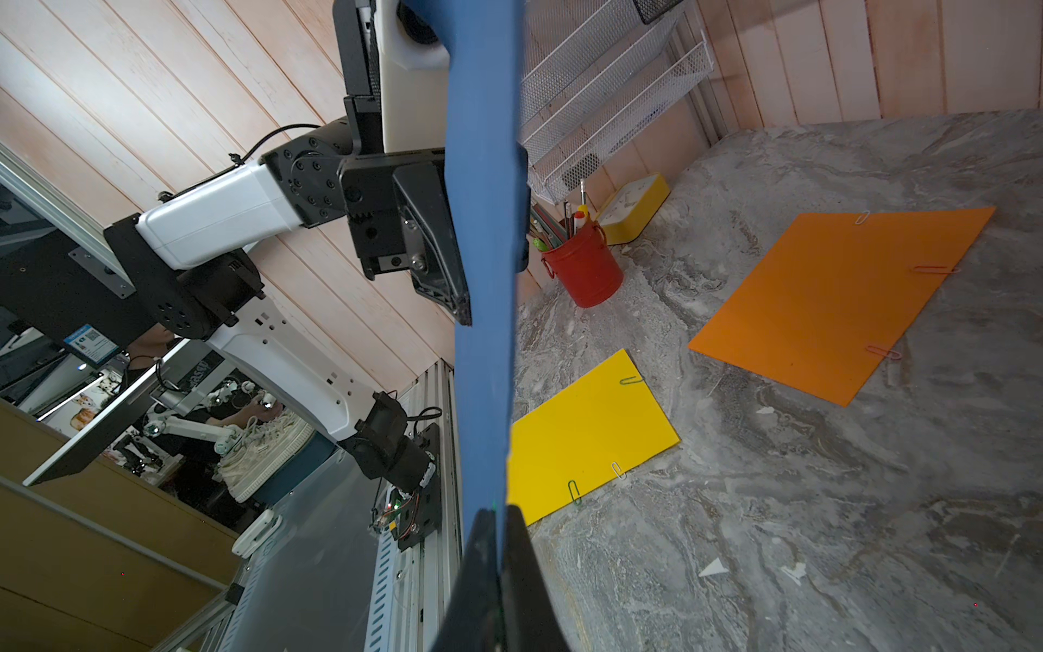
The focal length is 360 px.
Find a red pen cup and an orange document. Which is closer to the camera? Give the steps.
Red pen cup: at (581, 263), depth ≈ 56.9 cm
Orange document: at (823, 306), depth ≈ 34.6 cm
Compare the depths: 34.6 < 56.9
Answer: orange document
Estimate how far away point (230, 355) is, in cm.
40.4
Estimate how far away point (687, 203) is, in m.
0.63
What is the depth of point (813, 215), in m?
0.43
